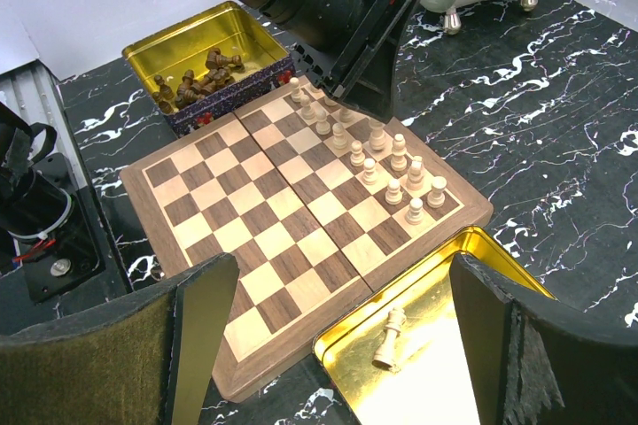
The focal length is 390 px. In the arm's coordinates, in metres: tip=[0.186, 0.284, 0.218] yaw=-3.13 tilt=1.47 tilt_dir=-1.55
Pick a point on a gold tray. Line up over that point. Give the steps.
Gold tray: at (395, 397)
Going straight down, the gripper lands at: (373, 373)
Error right in the image ≈ 0.017 m
Error up in the image ≈ -0.018 m
Image right, in the arm's axes = (cos(yaw), sin(yaw)) = (cos(-3.13), sin(-3.13)) = (-1.000, -0.012)
Image up, in the arm's axes = (-sin(yaw), cos(yaw)) = (0.012, -1.000)
Move = error right × image right + error up × image up = 0.017 × (-1.000, -0.012) + (-0.018) × (0.012, -1.000) = (-0.017, 0.018) m
Target = tip + move = (0.186, 0.284) + (-0.017, 0.018) = (0.169, 0.302) m
Distance to move = √((-0.017)² + 0.018²) = 0.025 m
Already lined up (within 0.02 m)? 0.025 ≥ 0.02, so no
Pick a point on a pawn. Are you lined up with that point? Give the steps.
Pawn: at (414, 217)
Going straight down, the gripper lands at: (373, 373)
Error right in the image ≈ 0.042 m
Error up in the image ≈ 0.129 m
Image right, in the arm's axes = (cos(yaw), sin(yaw)) = (cos(-3.13), sin(-3.13)) = (-1.000, -0.012)
Image up, in the arm's axes = (-sin(yaw), cos(yaw)) = (0.012, -1.000)
Move = error right × image right + error up × image up = 0.042 × (-1.000, -0.012) + 0.129 × (0.012, -1.000) = (-0.040, -0.130) m
Target = tip + move = (0.186, 0.284) + (-0.040, -0.130) = (0.146, 0.154) m
Distance to move = √((-0.040)² + (-0.130)²) = 0.136 m
Lined up (within 0.02 m)? 0.136 ≥ 0.02, so no
